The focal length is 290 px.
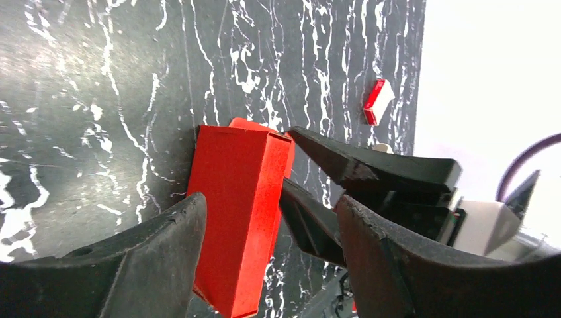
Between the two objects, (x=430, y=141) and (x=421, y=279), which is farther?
(x=430, y=141)

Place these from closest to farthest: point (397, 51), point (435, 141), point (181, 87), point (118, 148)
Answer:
point (118, 148) → point (181, 87) → point (397, 51) → point (435, 141)

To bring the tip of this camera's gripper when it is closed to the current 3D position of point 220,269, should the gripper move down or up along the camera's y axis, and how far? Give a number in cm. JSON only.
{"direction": "down", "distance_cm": 5.7}

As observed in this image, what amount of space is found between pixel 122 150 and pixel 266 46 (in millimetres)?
167

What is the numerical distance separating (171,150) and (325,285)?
0.349m

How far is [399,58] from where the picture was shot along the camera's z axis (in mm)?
537

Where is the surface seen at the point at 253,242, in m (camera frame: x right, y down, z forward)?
(-0.015, 0.054, 0.192)

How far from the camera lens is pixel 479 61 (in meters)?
0.597

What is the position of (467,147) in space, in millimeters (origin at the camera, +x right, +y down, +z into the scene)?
(440, -33, 649)

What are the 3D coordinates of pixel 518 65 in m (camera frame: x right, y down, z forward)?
(0.481, -0.189, 0.559)

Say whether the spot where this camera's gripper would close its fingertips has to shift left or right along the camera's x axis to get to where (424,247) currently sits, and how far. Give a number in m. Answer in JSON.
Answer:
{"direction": "right", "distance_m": 0.042}

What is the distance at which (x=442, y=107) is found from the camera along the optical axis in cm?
66.4

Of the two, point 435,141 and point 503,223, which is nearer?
point 503,223

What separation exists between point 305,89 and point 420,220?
0.675ft

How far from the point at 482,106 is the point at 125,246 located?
2.423 feet

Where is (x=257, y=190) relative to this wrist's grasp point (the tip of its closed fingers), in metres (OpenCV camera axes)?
(-0.009, 0.001, 0.038)

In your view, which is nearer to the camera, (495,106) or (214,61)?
(214,61)

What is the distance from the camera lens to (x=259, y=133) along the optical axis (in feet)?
0.625

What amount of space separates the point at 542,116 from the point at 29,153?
775 mm

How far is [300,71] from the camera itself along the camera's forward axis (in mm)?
327

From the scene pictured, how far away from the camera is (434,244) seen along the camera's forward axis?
3.11 inches

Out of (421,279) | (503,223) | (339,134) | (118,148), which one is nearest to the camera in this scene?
(421,279)

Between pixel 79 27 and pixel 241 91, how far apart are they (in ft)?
0.429

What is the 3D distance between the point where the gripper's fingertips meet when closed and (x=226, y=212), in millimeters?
63

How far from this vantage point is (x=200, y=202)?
0.133 meters

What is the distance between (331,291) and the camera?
478mm

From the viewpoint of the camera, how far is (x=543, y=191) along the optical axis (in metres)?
0.139
